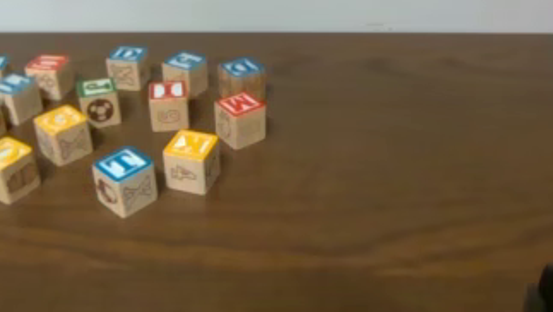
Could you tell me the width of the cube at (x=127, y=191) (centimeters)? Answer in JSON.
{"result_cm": 4.3}
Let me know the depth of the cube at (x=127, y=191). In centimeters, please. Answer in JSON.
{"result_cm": 35.3}
